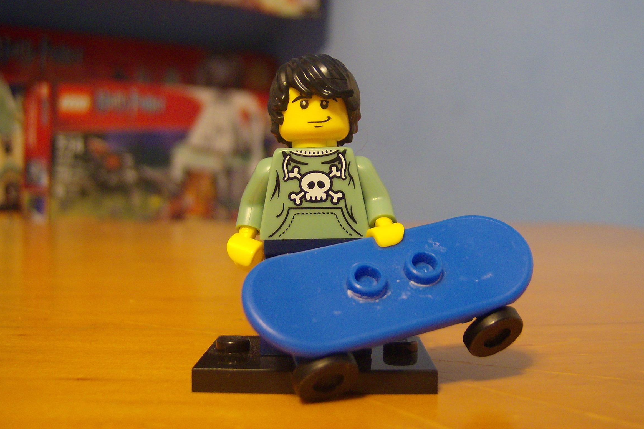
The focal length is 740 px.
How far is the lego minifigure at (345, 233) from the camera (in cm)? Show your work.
Edges: (322, 54), (322, 401)
Physical size ≈ 5.0 cm
Size in pixels = 401 - 54 = 347 px
Distance from the camera = focal length × physical size / size in pixels = 740 × 5.0 / 347 = 10.7 cm
